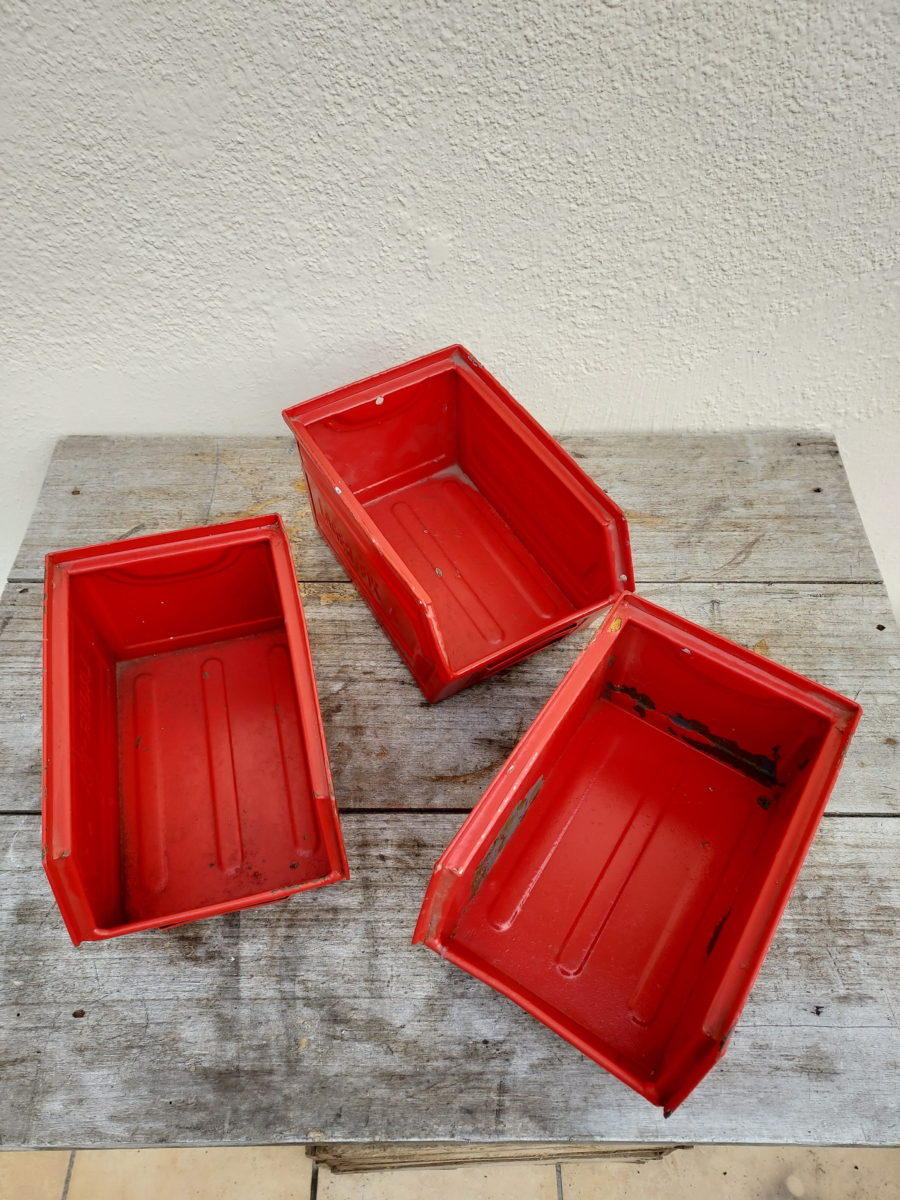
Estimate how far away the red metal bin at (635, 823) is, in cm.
48.4
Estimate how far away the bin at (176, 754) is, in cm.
52.5
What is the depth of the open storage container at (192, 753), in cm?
52.5
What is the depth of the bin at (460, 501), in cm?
61.7
